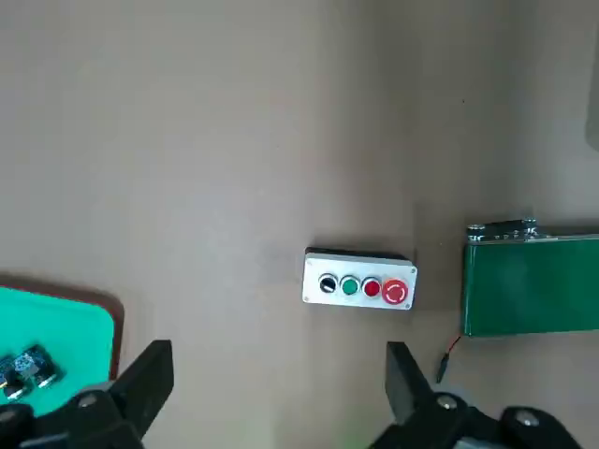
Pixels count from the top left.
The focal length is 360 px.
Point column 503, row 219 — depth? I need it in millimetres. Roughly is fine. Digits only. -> 604
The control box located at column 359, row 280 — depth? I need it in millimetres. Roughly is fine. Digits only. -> 549
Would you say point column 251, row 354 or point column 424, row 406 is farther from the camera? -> point column 251, row 354
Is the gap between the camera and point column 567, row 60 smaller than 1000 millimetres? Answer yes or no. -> yes
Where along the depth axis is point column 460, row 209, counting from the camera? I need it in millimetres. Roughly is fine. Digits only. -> 599
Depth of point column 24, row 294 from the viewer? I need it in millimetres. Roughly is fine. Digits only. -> 594
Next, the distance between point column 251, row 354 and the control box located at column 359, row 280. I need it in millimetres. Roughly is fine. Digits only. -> 252
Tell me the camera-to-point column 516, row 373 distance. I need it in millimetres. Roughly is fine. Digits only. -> 662
